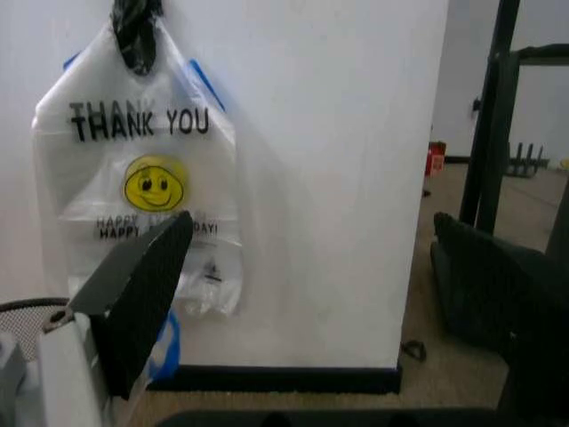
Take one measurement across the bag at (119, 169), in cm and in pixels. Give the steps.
True span ≈ 31.7 cm
Endpoints: (36, 174), (235, 163)
Span in the image = √((235 - 36)² + (174 - 163)²) = 199 px
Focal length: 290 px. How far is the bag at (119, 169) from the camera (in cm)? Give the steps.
Depth = focal length × true span / span in the image = 290 × 31.7 / 199 = 46.2 cm
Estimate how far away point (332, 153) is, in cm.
52.8
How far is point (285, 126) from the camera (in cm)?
51.6
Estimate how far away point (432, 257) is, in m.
1.052
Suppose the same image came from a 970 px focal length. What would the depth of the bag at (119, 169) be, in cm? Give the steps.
Depth = focal length × true span / span in the image = 970 × 31.7 / 199 = 154.5 cm
